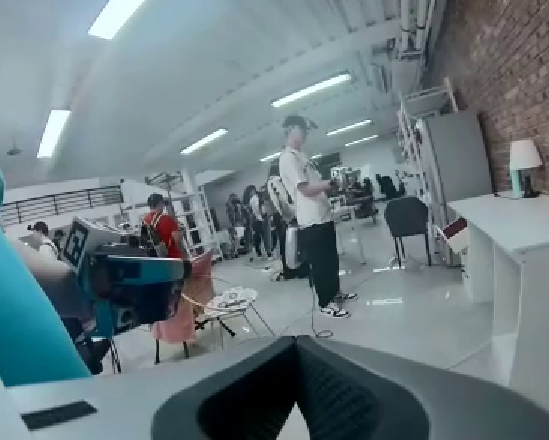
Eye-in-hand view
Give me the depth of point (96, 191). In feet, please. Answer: 12.9 ft.
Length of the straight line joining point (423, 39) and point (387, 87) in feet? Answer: 5.2 ft.
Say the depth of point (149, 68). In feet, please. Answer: 7.1 ft.
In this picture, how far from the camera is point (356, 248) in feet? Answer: 11.7 ft.
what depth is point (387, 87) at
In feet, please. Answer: 11.0 ft.
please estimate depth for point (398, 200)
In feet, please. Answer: 6.8 ft.
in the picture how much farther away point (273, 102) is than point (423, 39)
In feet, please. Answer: 4.5 ft.
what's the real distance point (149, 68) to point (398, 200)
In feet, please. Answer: 9.9 ft.
